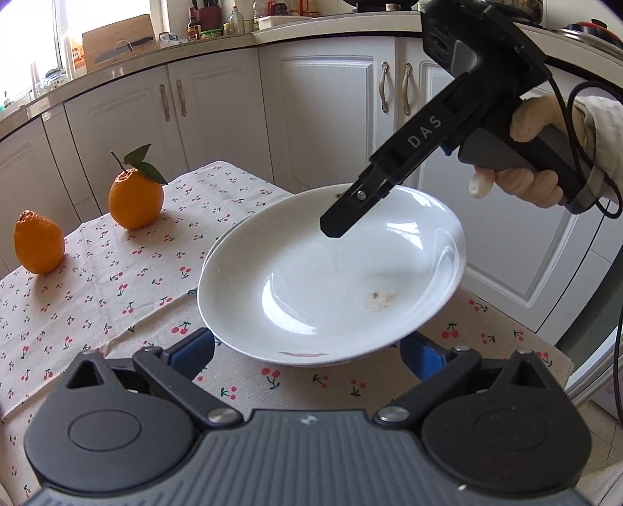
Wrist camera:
Q: Please give distance of the surface at 425,80 from the surface at 331,197. Round it.
A: 23 in
Q: Is the surface at 489,256 in excess of 54 in from the lens? Answer yes or no.
A: no
Q: From where this photo was taken, how far away is the surface at 118,115? Round it.
A: 29 in
Q: What's the z-distance of the surface at 134,251 from the camera? Round it.
A: 12 in
Q: how far away is the surface at 425,80 from the camera in this shot
Round it.
A: 22 in
Q: How much distance separates the camera from the surface at 338,281? Round it.
A: 7 in
Q: Determine the distance from the surface at 489,256 to the surface at 275,400. Round it.
A: 29 in
